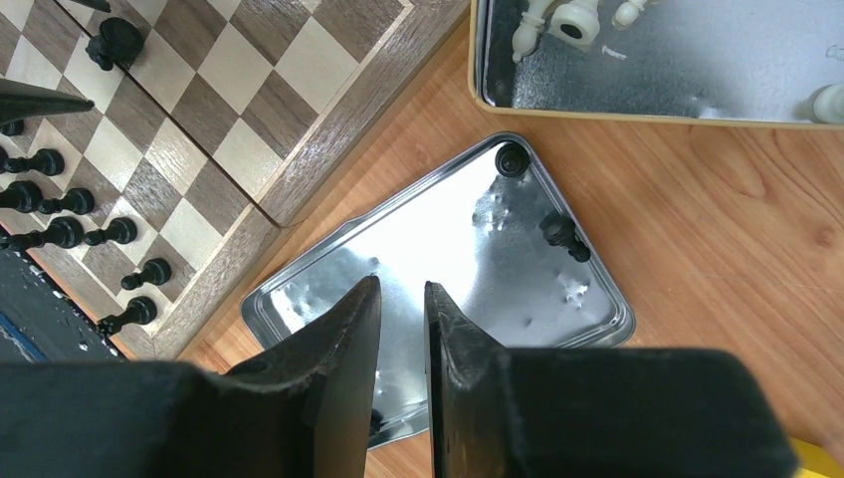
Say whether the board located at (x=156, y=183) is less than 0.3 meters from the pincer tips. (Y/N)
Y
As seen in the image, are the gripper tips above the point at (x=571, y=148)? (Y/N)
N
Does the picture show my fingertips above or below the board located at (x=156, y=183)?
below
